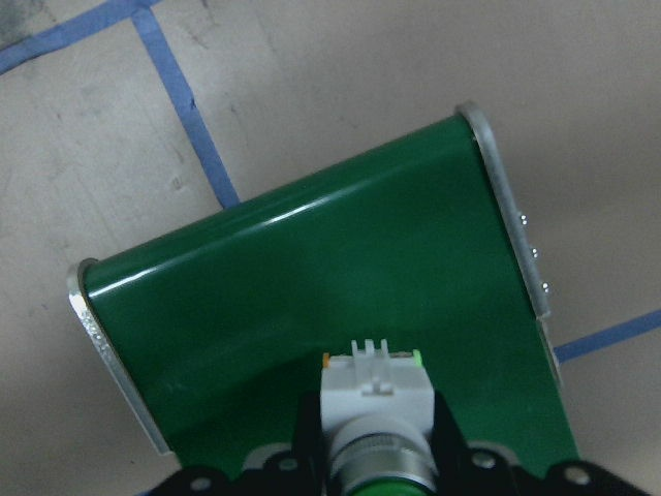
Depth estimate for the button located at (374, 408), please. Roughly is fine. 13cm
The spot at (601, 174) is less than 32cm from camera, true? Yes
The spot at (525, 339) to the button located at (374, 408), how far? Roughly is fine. 8cm
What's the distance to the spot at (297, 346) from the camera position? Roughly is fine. 18cm
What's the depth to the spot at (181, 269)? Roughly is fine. 17cm
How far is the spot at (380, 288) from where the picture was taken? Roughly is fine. 18cm
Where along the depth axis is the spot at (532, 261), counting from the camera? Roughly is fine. 17cm
